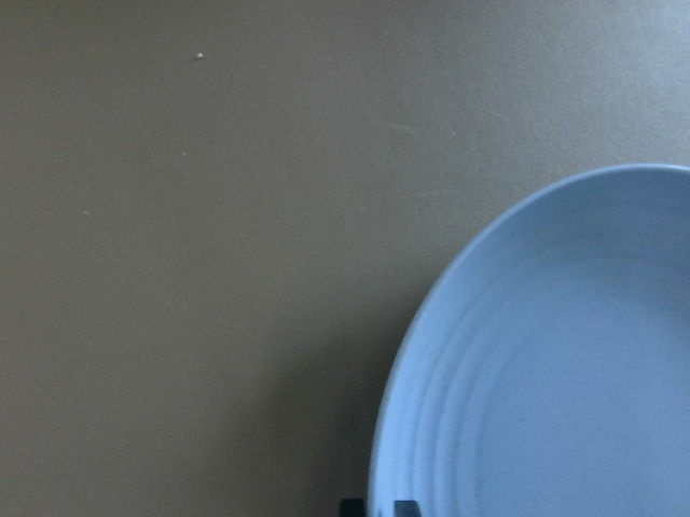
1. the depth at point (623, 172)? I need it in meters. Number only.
0.180
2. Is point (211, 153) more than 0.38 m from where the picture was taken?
no
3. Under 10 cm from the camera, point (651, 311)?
no
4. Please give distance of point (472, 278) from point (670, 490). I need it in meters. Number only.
0.113
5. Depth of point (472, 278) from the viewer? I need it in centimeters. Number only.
17.1
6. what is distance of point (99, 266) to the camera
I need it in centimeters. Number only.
16.5
